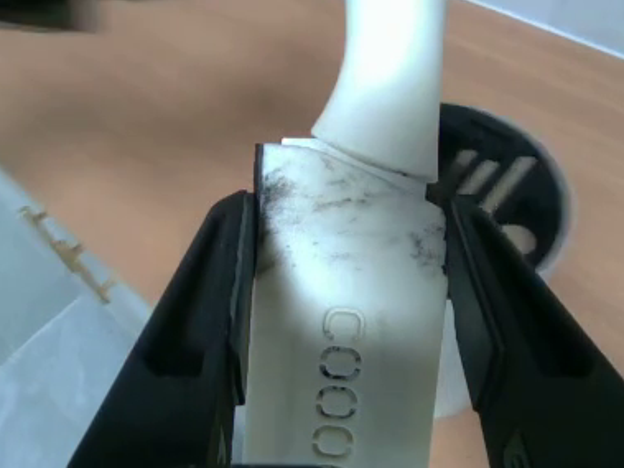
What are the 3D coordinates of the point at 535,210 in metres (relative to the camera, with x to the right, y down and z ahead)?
(0.125, -0.014, 0.302)

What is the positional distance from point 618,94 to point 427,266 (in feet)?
1.984

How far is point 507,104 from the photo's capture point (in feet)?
2.012

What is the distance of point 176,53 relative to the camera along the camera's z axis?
0.727 meters

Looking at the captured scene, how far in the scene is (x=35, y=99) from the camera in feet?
2.261

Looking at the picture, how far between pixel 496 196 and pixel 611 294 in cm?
22.7

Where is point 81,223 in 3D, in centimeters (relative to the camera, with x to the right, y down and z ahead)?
(-23.7, -1.2, 55.1)

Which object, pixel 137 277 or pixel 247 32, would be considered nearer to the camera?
pixel 137 277

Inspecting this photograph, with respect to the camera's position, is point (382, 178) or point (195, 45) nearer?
point (382, 178)

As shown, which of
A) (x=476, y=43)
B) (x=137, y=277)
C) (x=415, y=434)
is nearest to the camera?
(x=415, y=434)

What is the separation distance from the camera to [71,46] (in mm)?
757

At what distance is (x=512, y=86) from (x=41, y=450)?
4.018 ft

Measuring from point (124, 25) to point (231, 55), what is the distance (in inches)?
7.66

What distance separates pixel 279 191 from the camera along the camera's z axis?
130 mm

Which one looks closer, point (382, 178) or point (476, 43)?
point (382, 178)

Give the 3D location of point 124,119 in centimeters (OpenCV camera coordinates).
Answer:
(-22.8, -14.0, 64.8)

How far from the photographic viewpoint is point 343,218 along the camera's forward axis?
12.7 cm

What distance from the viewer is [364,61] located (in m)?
0.136

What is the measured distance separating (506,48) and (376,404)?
26.16 inches

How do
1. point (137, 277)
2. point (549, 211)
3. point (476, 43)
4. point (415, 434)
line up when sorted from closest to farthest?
1. point (415, 434)
2. point (549, 211)
3. point (137, 277)
4. point (476, 43)

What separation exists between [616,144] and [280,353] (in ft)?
1.839

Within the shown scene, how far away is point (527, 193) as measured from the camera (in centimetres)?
30.6

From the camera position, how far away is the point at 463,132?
0.329 meters
